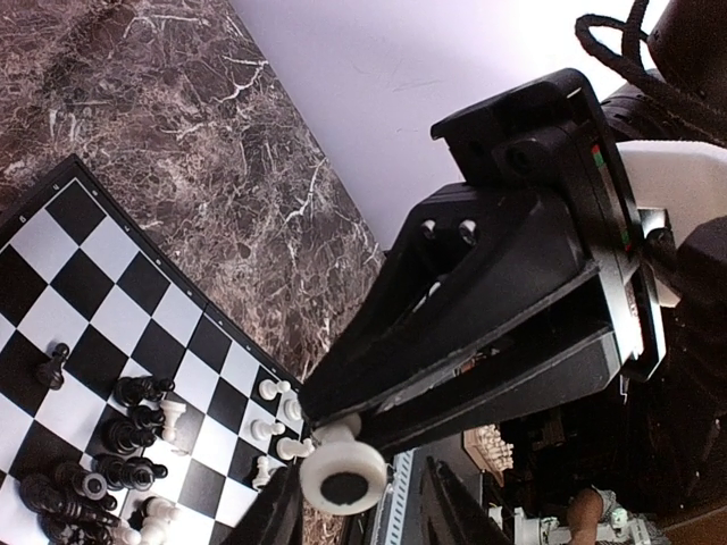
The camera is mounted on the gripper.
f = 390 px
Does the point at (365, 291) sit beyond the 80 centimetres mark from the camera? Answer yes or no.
no
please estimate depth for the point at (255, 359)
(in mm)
292
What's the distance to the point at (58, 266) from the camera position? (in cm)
17.1
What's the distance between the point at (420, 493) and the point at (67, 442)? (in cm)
47.4
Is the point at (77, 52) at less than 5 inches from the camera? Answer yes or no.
no
